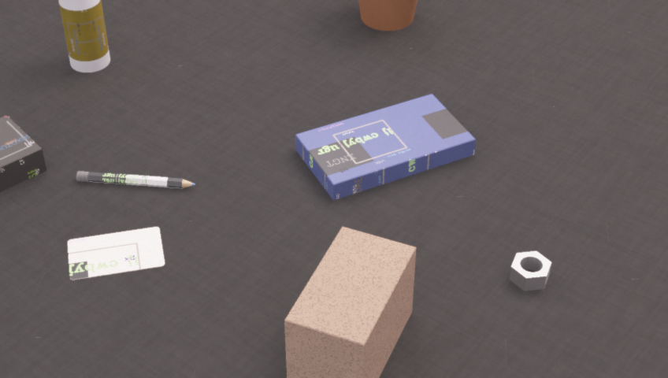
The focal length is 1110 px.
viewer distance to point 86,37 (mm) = 1230
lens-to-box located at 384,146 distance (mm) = 1123
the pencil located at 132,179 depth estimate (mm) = 1104
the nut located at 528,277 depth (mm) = 987
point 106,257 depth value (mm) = 1031
